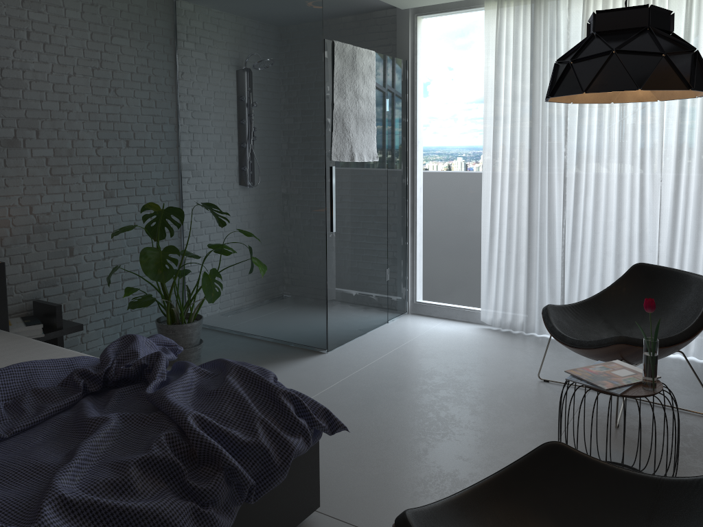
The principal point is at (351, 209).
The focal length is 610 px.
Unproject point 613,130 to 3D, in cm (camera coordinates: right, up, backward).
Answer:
(177, 53, -411)

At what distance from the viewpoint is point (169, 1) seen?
4.62m

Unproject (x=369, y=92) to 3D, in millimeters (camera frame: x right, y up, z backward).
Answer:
(133, 852, -4437)

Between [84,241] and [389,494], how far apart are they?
274cm

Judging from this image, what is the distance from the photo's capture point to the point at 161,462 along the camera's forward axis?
1.61 metres

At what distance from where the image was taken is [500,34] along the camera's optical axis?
14.5 ft

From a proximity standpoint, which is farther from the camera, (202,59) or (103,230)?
(202,59)

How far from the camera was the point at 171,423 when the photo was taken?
5.75 ft

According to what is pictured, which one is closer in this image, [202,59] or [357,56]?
[357,56]

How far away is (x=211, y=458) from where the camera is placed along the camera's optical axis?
1689mm

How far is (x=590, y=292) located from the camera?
13.9 feet

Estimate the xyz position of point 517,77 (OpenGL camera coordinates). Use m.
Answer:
(1.21, 0.96, -4.41)

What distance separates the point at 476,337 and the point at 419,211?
1162 millimetres

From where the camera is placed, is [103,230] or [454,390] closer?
[454,390]

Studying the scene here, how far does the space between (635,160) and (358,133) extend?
188 cm

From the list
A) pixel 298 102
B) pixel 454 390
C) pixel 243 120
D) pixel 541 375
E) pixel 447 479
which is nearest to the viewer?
pixel 447 479

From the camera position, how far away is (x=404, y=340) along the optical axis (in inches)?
174

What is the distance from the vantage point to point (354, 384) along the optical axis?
3.57m

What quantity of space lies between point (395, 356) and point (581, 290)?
4.61 feet

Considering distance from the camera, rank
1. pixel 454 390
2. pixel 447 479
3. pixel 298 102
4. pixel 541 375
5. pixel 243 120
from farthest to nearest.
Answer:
pixel 243 120 → pixel 298 102 → pixel 541 375 → pixel 454 390 → pixel 447 479

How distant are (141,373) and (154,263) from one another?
1.33m

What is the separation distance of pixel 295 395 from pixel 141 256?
178cm

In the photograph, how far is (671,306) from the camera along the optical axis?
341 centimetres
